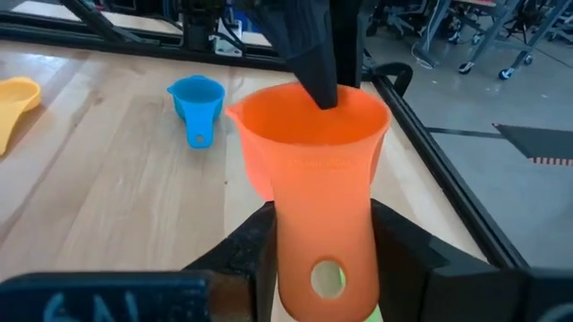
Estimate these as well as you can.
Q1. Does pixel (181, 137) appear deeper in the image than pixel (553, 149)? (Y/N)
A1. N

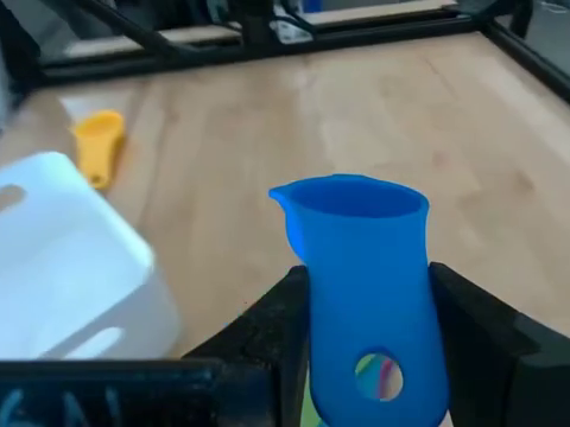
Q2. Does pixel (261, 144) appear deeper in the image than pixel (13, 231)? (Y/N)
A2. Y

